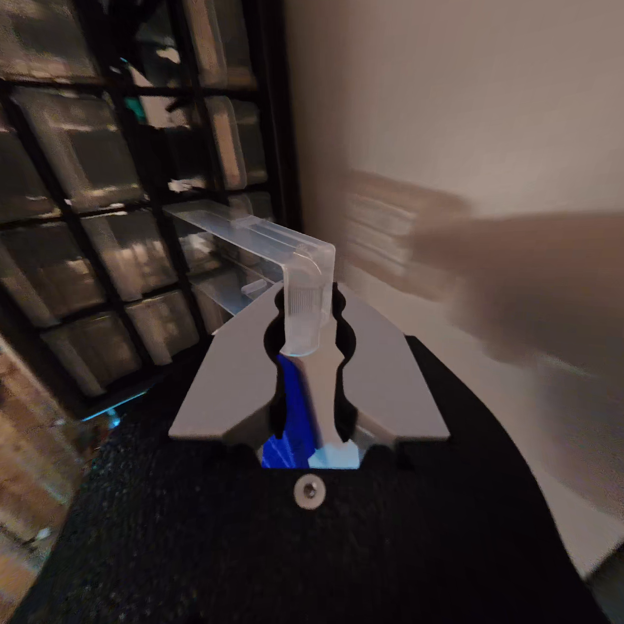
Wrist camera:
Q1. what depth is the spot at pixel (399, 277) at
A1. 173 millimetres.

Q2. Next: depth of the spot at pixel (13, 524) minus depth of the spot at pixel (255, 417).
A2. 3466 millimetres.

Q3. Does the camera see the black cabinet near (111, 209) from a shorter distance than the plain light wall near (439, 101)? Reply YES or NO.
A3. NO.

Q4. I'd like the distance from the camera to the spot at pixel (33, 61).
A4. 125 millimetres.

